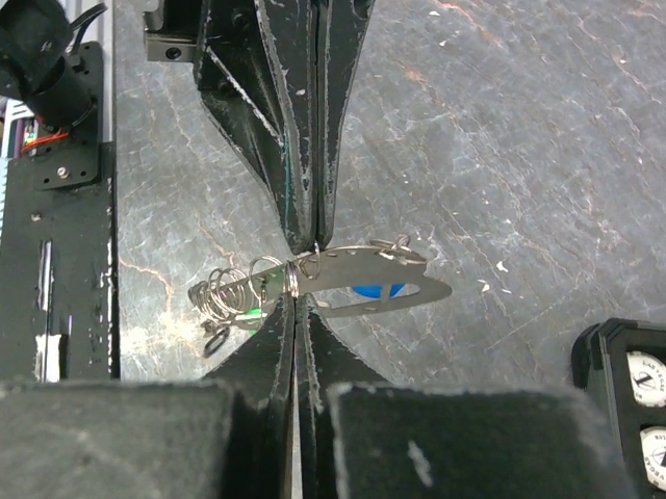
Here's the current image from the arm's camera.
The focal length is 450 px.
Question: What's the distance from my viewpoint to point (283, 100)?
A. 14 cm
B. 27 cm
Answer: A.

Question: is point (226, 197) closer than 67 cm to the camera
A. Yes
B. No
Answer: A.

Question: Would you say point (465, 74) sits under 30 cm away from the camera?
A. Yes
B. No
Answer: B.

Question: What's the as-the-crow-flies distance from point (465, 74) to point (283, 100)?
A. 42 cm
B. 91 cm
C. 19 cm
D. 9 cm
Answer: A.

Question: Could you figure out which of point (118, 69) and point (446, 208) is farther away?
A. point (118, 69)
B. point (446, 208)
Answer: A.

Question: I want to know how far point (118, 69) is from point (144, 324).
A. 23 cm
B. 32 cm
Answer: B.

